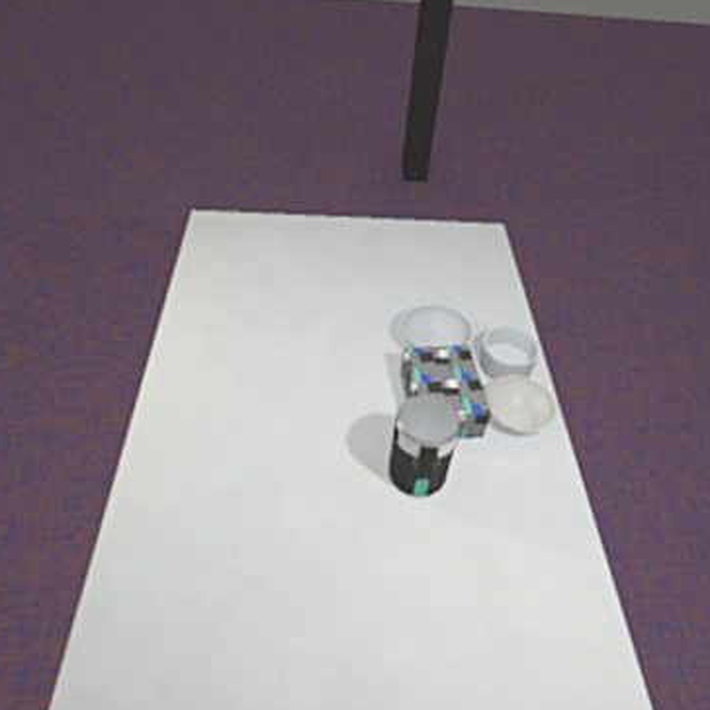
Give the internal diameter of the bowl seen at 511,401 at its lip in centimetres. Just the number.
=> 9.2
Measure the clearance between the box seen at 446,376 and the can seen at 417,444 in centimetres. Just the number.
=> 1.0
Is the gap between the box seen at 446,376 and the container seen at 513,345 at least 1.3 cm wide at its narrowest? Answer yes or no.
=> Yes.
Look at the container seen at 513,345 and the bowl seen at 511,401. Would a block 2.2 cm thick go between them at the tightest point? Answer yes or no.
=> No.
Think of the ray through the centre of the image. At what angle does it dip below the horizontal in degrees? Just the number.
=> 45
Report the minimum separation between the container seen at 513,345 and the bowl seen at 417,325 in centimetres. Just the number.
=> 1.8
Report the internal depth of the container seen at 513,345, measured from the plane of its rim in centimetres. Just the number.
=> 3.4
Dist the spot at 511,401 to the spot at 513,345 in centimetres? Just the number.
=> 11.1
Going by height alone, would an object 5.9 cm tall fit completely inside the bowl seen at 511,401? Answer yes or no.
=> No.
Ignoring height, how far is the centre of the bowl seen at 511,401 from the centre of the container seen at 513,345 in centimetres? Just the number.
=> 9.9
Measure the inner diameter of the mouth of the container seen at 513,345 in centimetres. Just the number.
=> 7.5
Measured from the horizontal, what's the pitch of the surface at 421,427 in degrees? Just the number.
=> 1
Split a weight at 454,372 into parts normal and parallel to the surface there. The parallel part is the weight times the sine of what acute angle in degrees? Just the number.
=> 0
